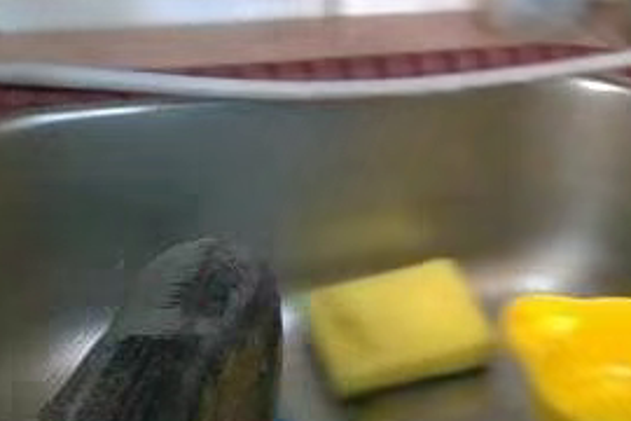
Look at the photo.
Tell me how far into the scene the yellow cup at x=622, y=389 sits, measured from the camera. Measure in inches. 17.9 in.
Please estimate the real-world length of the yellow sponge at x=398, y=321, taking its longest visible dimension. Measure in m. 0.095 m.
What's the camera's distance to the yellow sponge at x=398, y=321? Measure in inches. 20.2 in.
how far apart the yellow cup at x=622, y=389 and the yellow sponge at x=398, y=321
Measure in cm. 12.8 cm.
